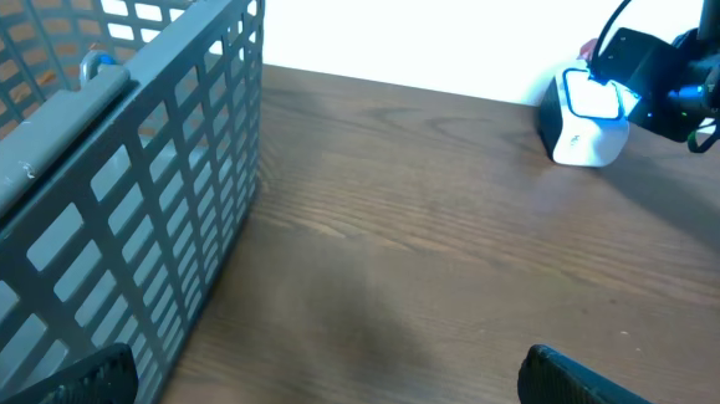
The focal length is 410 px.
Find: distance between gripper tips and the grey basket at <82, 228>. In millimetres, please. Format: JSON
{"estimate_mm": 116}
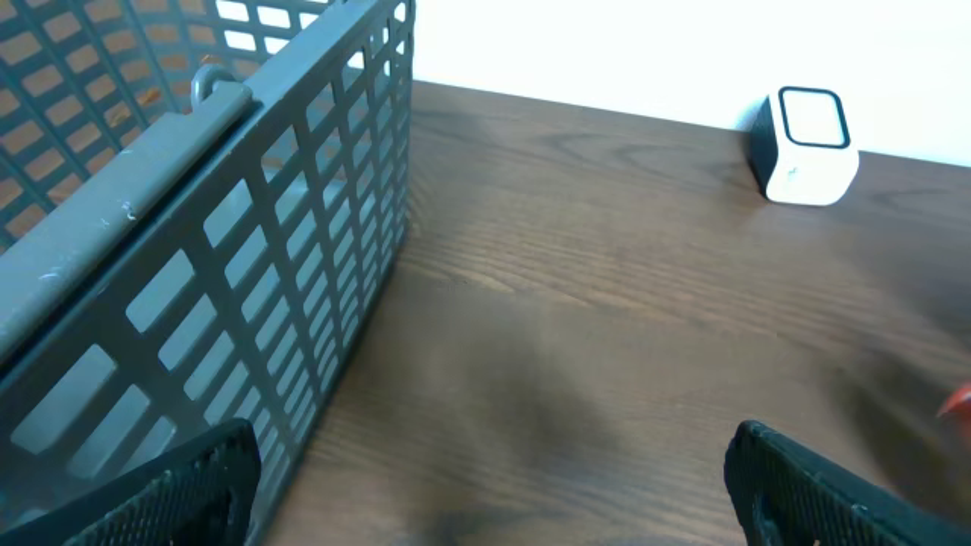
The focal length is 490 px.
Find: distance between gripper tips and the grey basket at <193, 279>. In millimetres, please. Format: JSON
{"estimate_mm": 116}
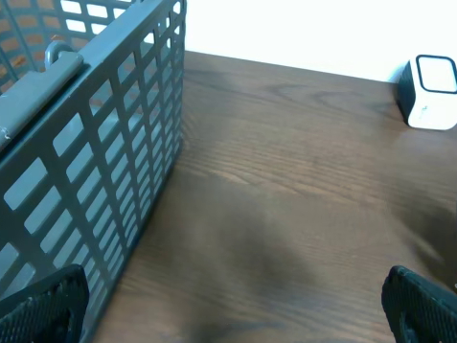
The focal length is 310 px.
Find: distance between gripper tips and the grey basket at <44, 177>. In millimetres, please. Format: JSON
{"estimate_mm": 114}
